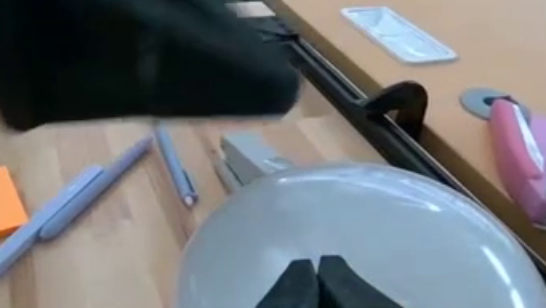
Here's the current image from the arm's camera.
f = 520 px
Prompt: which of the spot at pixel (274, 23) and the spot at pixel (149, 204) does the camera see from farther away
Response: spot at pixel (274, 23)

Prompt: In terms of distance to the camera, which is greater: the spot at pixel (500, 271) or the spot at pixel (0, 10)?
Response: spot at pixel (500, 271)

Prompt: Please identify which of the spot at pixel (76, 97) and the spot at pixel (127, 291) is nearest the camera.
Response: spot at pixel (76, 97)

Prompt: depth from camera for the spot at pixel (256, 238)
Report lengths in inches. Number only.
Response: 5.9

